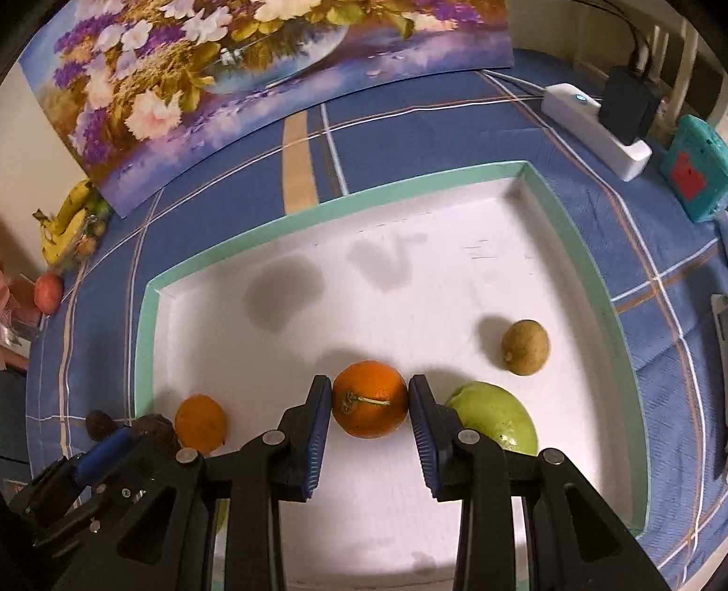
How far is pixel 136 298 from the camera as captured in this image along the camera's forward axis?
0.225m

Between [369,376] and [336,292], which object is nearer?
[369,376]

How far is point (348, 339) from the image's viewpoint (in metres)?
0.160

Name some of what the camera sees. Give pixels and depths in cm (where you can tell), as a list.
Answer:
- small tan fruit [526,346]: 11.4 cm
- white power strip [594,128]
- teal box [702,170]

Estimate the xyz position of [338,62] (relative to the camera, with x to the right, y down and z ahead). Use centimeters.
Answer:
(-2.8, -25.4, 23.8)

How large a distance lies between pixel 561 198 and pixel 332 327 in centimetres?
18.0

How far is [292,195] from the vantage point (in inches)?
8.15

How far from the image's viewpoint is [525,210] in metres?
0.162

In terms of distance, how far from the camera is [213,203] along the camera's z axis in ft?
0.789

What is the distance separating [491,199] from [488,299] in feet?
0.237

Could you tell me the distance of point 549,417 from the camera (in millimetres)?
117

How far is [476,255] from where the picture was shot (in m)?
0.161

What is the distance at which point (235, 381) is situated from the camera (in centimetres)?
16.6

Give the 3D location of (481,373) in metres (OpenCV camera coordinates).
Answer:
(0.060, 0.039, 0.135)

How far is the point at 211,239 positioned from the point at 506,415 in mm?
242

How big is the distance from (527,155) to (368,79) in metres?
0.196

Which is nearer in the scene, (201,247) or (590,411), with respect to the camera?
(590,411)

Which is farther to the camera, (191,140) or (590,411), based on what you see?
(191,140)
